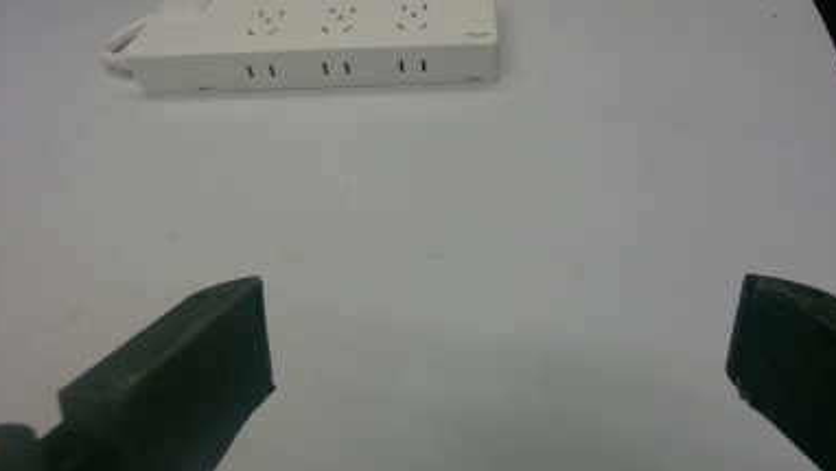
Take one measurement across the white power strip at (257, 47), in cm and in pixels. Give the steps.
True size ≈ 21.3 cm
Endpoints: (125, 47), (495, 47)
Size in the image = 495 - 125 = 370 px
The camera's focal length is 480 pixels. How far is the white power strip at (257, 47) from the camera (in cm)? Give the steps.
Distance = focal length · true size / size in the image = 480 · 21.3 / 370 = 27.6 cm
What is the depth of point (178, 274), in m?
0.198
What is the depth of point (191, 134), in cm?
25.8
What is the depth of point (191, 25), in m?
0.285
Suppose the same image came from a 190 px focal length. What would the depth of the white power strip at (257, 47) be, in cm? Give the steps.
Distance = focal length · true size / size in the image = 190 · 21.3 / 370 = 10.9 cm
